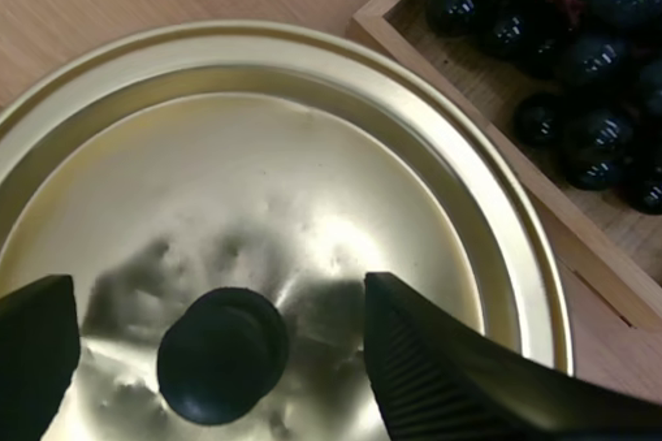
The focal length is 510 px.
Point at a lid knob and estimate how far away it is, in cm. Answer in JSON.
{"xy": [223, 355], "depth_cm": 10.3}
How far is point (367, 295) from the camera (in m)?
0.113
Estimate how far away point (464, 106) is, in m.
0.186
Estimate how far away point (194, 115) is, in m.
0.144
